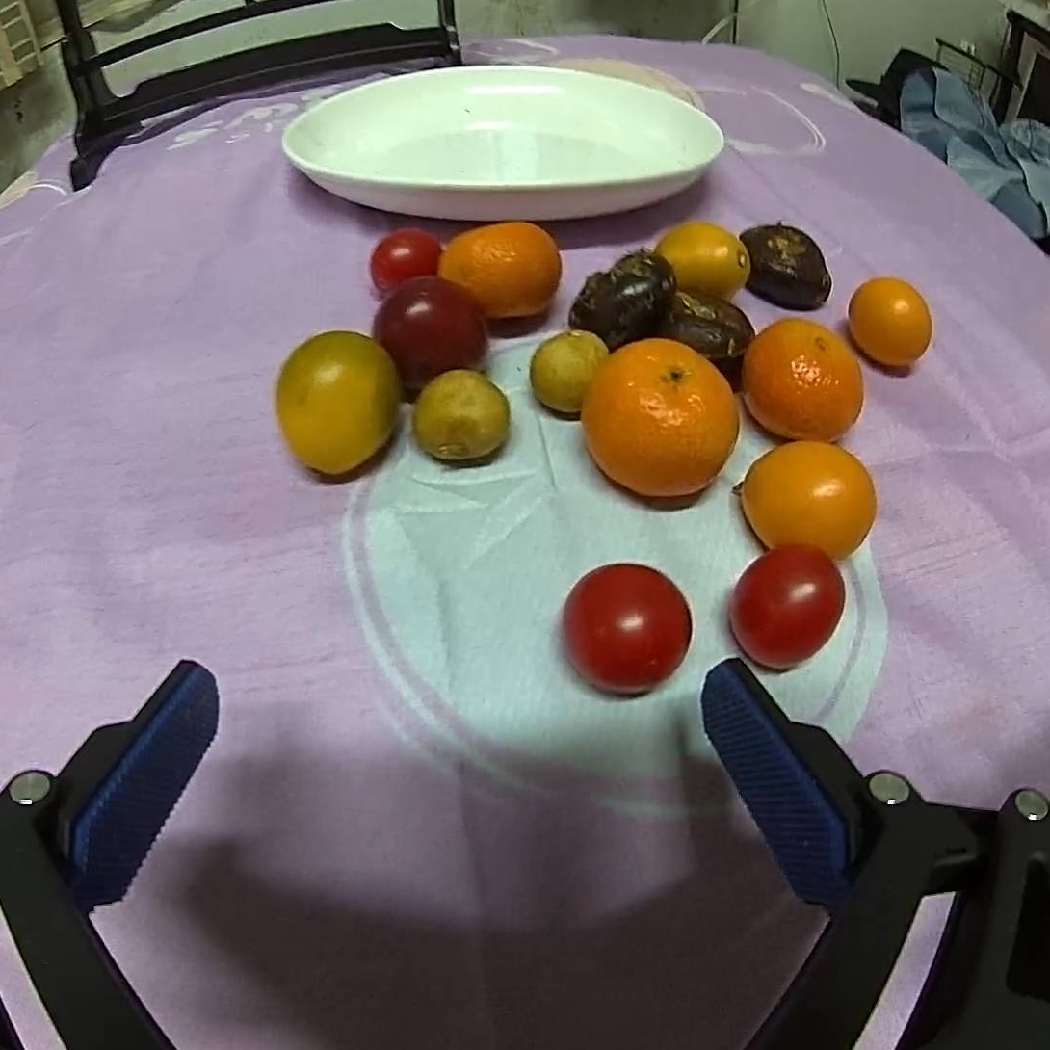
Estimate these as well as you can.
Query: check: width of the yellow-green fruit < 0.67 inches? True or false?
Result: False.
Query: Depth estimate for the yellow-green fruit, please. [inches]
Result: ~6 inches.
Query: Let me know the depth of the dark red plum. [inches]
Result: ~7 inches.
